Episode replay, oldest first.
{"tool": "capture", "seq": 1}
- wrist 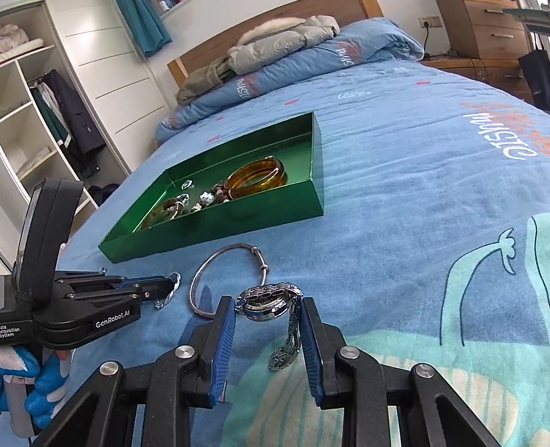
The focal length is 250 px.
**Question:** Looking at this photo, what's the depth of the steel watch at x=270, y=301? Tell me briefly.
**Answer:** From the lens, the steel watch at x=270, y=301 is about 117 millimetres away.

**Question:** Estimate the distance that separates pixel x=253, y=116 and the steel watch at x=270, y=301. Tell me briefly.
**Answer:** Pixel x=253, y=116 and the steel watch at x=270, y=301 sit about 697 millimetres from each other.

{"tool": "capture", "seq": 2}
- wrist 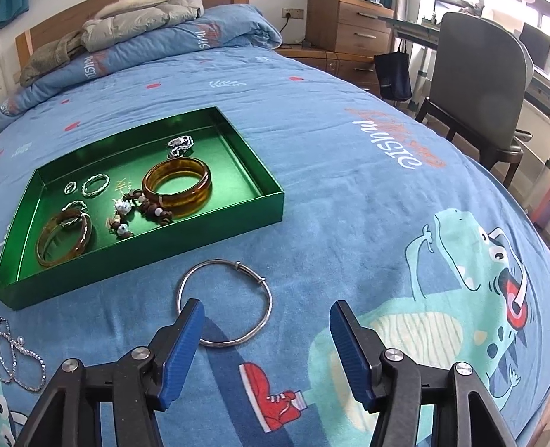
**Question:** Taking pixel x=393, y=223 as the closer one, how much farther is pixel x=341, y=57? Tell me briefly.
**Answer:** Behind pixel x=393, y=223, at a greater camera distance, sits pixel x=341, y=57, by 1133 millimetres.

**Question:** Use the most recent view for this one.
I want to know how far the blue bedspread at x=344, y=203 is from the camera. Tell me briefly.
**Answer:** The camera is separated from the blue bedspread at x=344, y=203 by 251 millimetres.

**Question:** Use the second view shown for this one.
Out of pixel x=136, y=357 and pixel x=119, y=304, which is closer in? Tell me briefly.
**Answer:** Of pixel x=136, y=357 and pixel x=119, y=304, the shallower in depth is pixel x=136, y=357.

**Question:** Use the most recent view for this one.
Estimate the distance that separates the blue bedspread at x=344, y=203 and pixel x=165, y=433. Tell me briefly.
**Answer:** The Euclidean distance from the blue bedspread at x=344, y=203 to pixel x=165, y=433 measures 251 millimetres.

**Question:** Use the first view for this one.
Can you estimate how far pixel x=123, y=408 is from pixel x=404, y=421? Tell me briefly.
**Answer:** Straight-line distance, pixel x=404, y=421 to pixel x=123, y=408: 87 millimetres.

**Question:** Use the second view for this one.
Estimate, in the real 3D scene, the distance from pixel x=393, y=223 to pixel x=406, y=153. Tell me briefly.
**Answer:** Taking depth into account, pixel x=393, y=223 and pixel x=406, y=153 are 166 millimetres apart.

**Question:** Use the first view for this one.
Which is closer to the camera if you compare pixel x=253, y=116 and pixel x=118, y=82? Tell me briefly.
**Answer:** Between pixel x=253, y=116 and pixel x=118, y=82, the lens is nearest to pixel x=253, y=116.

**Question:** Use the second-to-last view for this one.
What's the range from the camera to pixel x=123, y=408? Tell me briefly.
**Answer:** Pixel x=123, y=408 has a depth from the camera of 52 millimetres.

